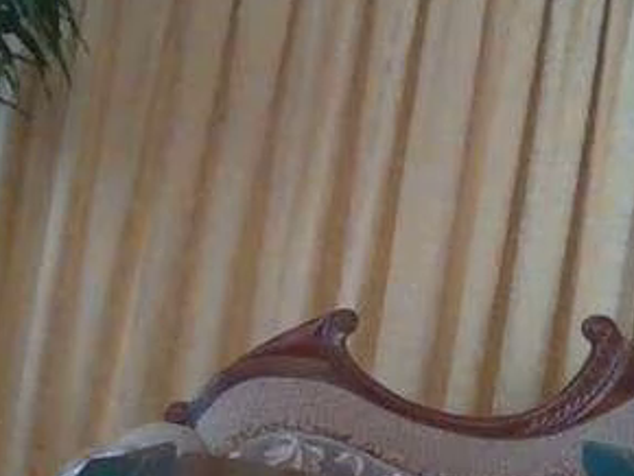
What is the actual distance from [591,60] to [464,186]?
0.493 m

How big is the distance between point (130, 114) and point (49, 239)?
1.355ft

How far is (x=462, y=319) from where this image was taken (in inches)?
92.98

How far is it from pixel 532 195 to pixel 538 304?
0.985 feet

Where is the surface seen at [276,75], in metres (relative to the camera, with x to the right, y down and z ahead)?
(-0.112, -0.454, 2.424)

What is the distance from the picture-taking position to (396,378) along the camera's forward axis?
2.342 metres

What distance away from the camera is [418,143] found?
2.393 m

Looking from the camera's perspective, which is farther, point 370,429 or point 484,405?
point 484,405

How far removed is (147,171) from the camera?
242.7cm

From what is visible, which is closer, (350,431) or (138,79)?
(350,431)

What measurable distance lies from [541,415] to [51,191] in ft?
4.761

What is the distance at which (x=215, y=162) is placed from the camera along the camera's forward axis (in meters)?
2.420

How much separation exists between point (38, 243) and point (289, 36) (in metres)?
0.908

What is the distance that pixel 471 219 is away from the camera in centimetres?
237.7

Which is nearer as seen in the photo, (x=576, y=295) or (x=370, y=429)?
(x=370, y=429)

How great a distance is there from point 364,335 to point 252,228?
429 millimetres

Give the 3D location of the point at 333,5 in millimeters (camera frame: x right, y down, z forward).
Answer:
(47, -651, 2426)

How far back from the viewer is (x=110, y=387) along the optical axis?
2.419 metres

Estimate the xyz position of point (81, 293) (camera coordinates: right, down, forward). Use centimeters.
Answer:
(-65.5, 15.7, 241.5)

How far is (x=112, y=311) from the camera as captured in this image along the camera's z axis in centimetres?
242.3

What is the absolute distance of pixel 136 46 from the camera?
96.01 inches
